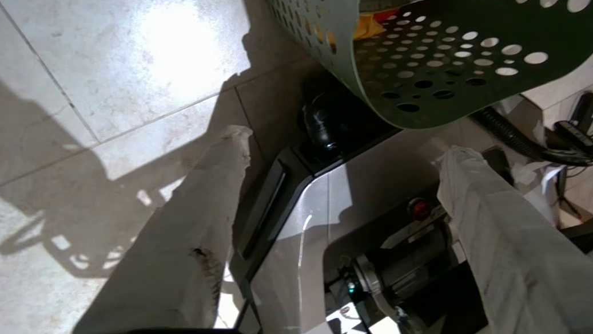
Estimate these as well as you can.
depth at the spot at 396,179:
43.3 cm
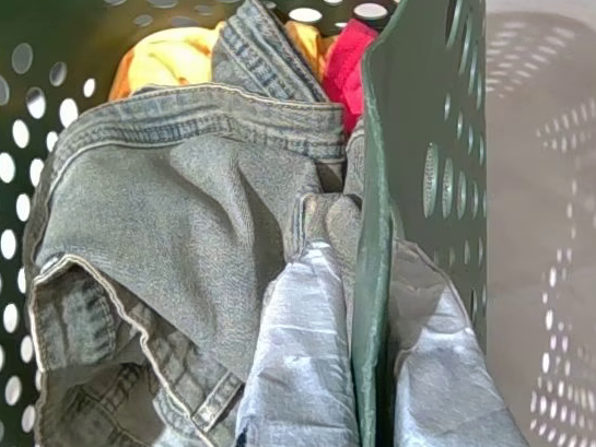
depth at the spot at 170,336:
27.9 cm
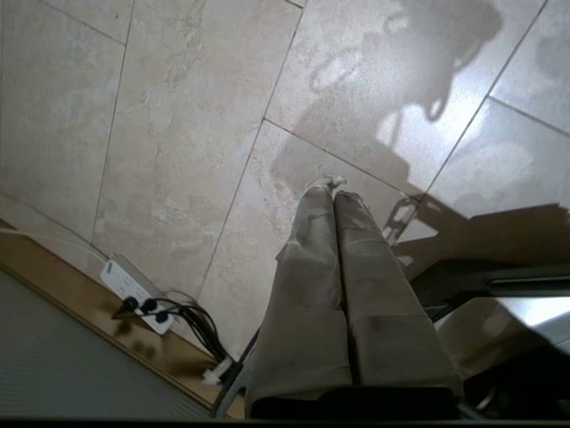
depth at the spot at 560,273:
44.0 cm
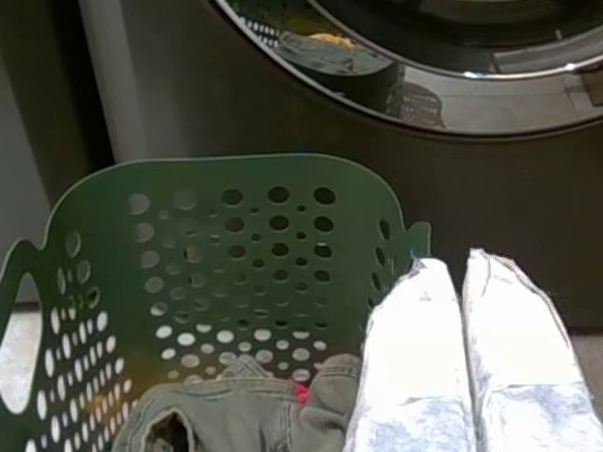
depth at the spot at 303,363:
85.0 cm
